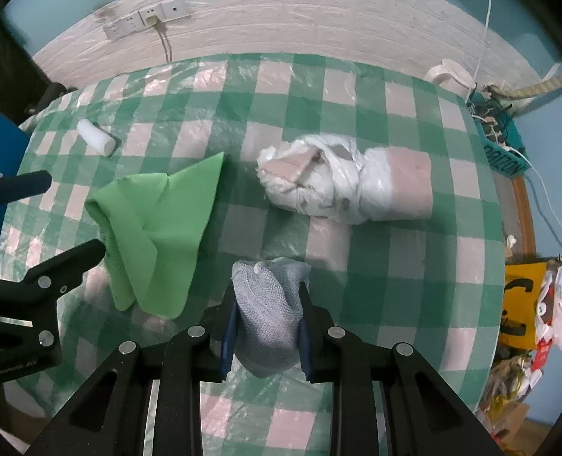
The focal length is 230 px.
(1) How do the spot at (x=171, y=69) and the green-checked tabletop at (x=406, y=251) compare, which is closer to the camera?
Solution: green-checked tabletop at (x=406, y=251)
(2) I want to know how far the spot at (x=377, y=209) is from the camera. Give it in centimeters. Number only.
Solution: 12.5
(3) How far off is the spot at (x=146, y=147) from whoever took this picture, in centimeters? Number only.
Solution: 17.1
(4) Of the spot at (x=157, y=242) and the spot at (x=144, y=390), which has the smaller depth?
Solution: spot at (x=144, y=390)
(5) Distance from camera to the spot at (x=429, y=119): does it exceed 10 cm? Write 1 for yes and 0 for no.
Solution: 1
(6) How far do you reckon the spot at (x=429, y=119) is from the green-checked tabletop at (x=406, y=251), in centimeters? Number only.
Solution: 12.8
